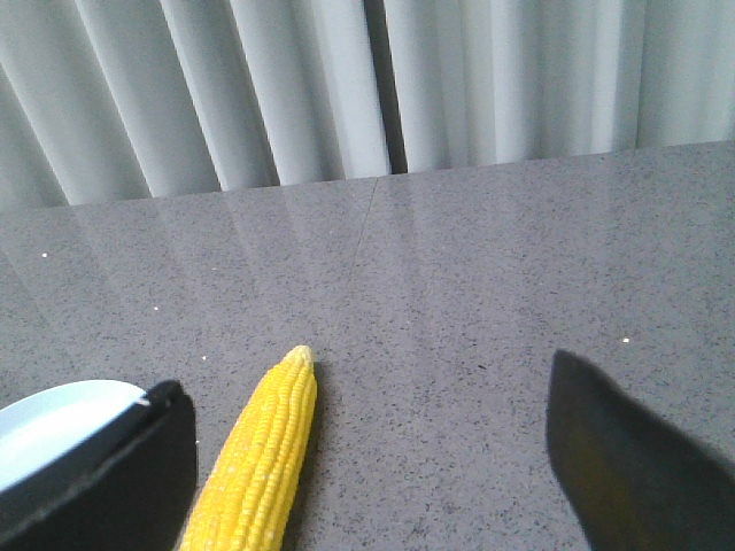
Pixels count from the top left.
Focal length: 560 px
pre-approach TCP alignment for the plate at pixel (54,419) - Left 24.3cm; down 19.7cm
jaw alignment to the corn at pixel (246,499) - Left 6.7cm; down 15.4cm
jaw tips to the plate forward along the approach axis - 27.0cm
axial distance tip to the corn - 14.1cm
